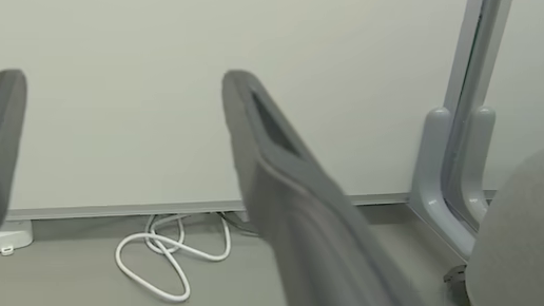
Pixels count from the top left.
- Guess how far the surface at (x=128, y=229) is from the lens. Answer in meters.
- 0.933 m
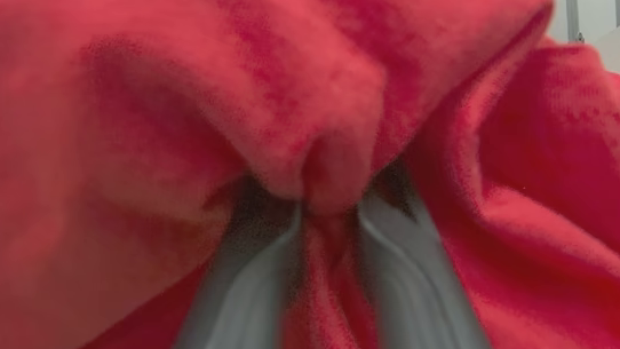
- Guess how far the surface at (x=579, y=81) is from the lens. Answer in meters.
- 0.084 m
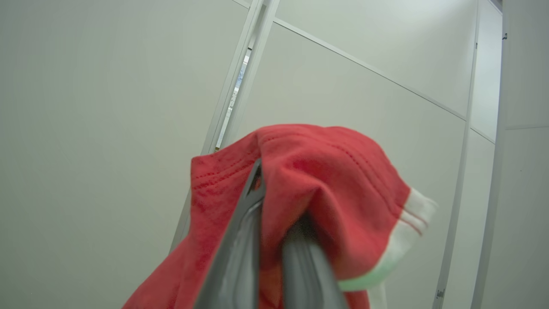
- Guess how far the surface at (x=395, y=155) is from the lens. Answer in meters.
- 0.820 m
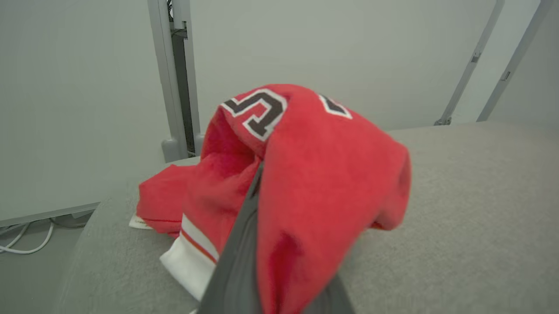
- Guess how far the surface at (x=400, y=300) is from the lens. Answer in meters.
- 0.143 m
